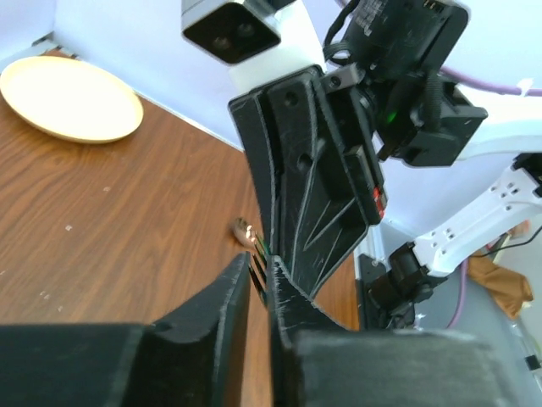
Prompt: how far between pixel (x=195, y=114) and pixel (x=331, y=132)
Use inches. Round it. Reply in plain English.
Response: That's roughly 25 inches.

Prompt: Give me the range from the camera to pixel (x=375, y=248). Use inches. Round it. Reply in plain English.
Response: Estimated at 30 inches.

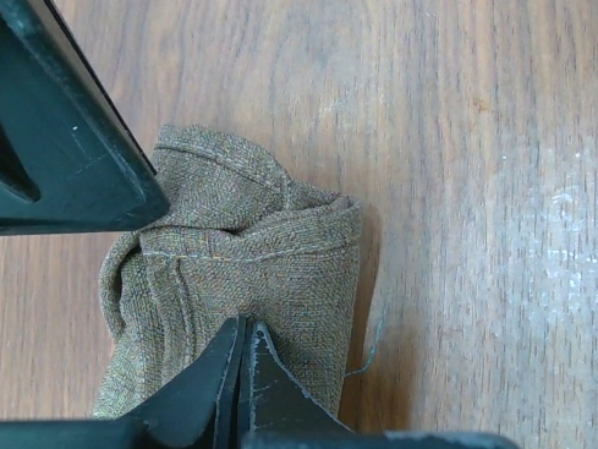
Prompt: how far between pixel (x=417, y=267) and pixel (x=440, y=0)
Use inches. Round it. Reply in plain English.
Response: That's roughly 3 inches.

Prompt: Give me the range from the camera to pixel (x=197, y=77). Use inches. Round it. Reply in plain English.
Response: Estimated at 7 inches.

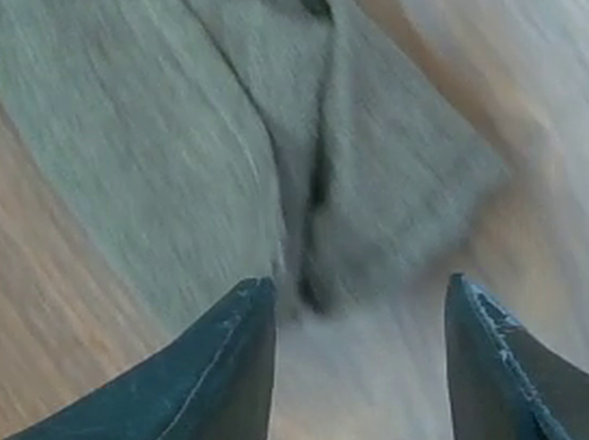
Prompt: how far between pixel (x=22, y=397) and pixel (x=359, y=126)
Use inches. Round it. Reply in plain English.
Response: That's roughly 5 inches.

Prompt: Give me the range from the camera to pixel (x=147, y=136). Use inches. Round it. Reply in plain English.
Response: Estimated at 9 inches.

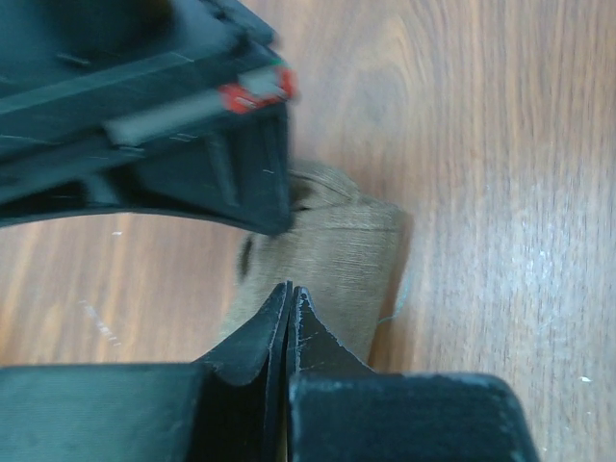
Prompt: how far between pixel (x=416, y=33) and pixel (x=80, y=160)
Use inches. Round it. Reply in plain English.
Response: That's roughly 7 inches.

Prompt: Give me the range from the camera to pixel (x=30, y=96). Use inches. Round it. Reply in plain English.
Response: Estimated at 3 inches.

